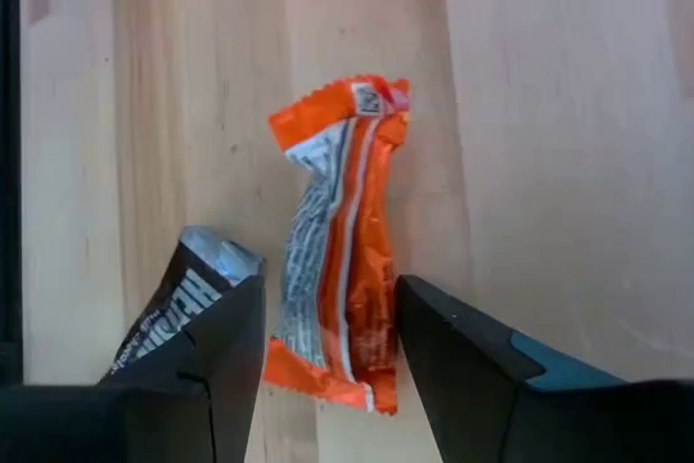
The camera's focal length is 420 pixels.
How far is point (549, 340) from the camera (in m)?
0.094
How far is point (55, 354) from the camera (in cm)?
17.1
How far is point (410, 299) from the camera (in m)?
0.096
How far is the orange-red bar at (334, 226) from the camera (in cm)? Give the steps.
True size ≈ 7.9 cm
Edges: (328, 400), (340, 79)
Apparent size = √((340 - 328)² + (400 - 79)²) = 321 px
Distance from the camera = focal length · true size / apparent size = 420 · 7.9 / 321 = 10.3 cm
